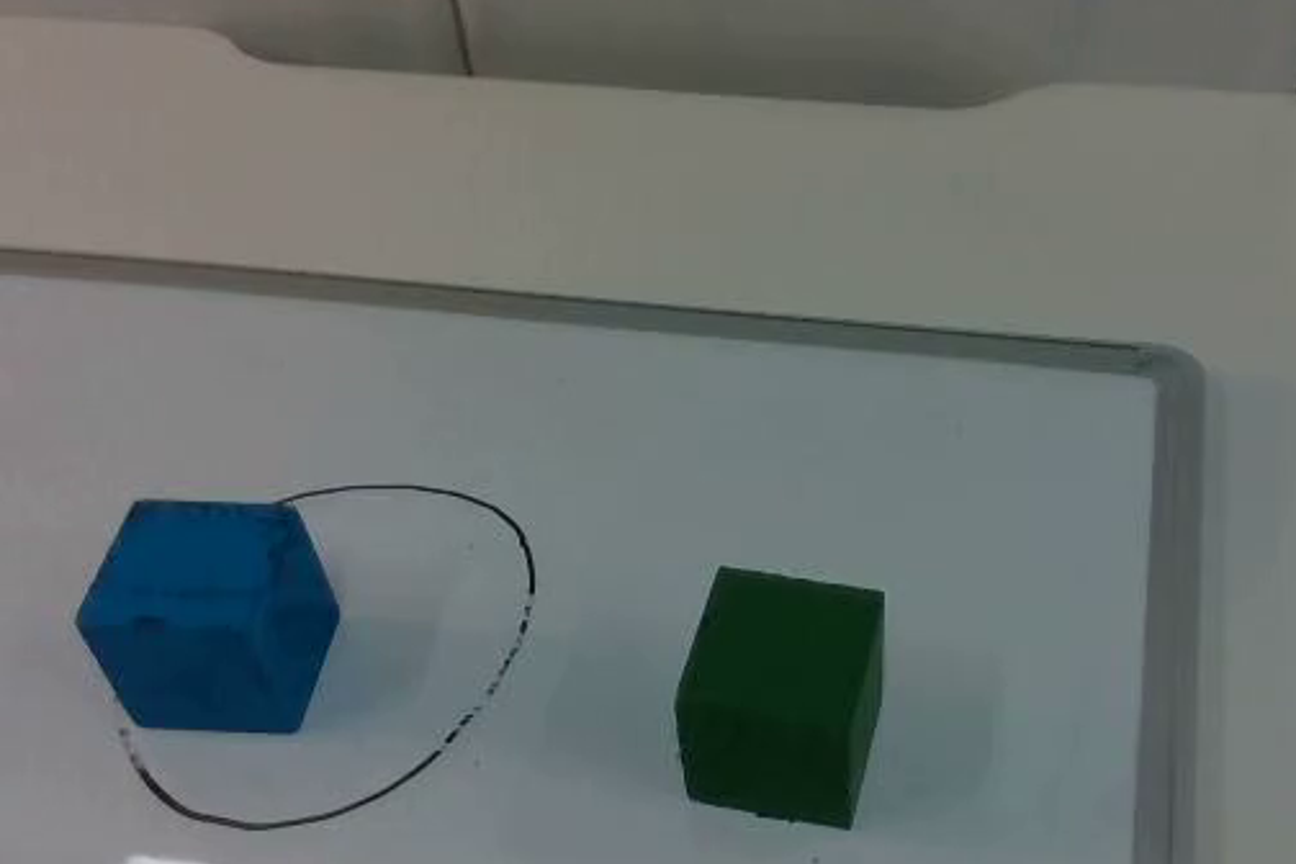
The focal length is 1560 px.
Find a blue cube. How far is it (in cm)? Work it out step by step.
Position in the image: (214, 613)
Endpoints: (78, 614), (338, 619)
Apparent span = √((338 − 78)² + (619 − 614)²) = 260 px
Real span ≈ 7.5 cm
Depth = focal length × real span ÷ apparent span = 1560 × 7.5 ÷ 260 = 45.0 cm
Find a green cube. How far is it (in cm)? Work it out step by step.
Position in the image: (785, 695)
Endpoints: (759, 816), (798, 578)
Apparent span = √((798 − 759)² + (816 − 578)²) = 241 px
Real span ≈ 6.8 cm
Depth = focal length × real span ÷ apparent span = 1560 × 6.8 ÷ 241 = 44.0 cm
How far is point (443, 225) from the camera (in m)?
0.643
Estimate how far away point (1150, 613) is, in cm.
48.8
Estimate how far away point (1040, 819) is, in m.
0.437
